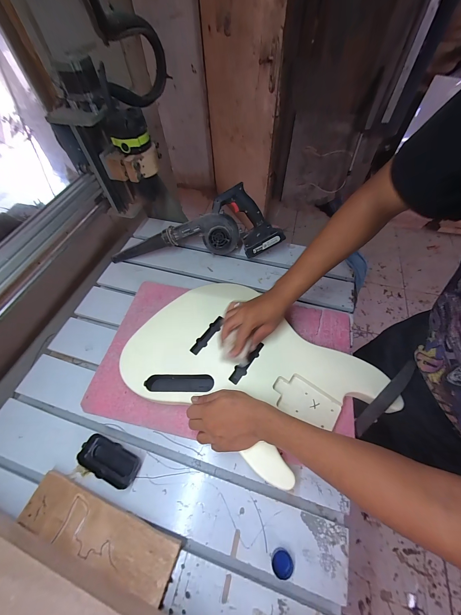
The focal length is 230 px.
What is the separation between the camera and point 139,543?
14.06 inches

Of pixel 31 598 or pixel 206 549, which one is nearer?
pixel 31 598

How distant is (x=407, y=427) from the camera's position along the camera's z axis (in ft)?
1.492

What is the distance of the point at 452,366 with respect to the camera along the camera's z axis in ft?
1.028

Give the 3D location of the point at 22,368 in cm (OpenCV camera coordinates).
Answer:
(-60.8, 17.8, 67.6)

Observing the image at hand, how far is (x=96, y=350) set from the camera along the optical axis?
0.551 meters

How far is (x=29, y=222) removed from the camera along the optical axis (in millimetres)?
451

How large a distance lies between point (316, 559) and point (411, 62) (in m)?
1.995

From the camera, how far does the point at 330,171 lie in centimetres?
174.0

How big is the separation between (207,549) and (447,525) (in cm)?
35.0

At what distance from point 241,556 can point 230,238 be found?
2.082ft

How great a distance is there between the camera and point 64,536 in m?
0.361

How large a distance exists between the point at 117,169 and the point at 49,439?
0.580 meters

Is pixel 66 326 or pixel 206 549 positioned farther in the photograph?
pixel 66 326

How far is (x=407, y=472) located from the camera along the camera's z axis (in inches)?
9.80

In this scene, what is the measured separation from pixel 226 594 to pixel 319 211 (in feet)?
7.157

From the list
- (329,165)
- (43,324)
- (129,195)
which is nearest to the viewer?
(129,195)

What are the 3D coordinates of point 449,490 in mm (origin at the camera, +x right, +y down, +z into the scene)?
(209, 175, 221)

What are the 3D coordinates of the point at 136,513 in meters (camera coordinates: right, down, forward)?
(-0.158, 0.346, 0.389)

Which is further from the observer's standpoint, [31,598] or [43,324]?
[43,324]

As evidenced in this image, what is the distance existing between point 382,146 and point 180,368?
196.1 cm

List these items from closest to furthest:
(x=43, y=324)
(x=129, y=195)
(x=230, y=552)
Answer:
1. (x=230, y=552)
2. (x=129, y=195)
3. (x=43, y=324)

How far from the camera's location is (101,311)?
1.977 ft
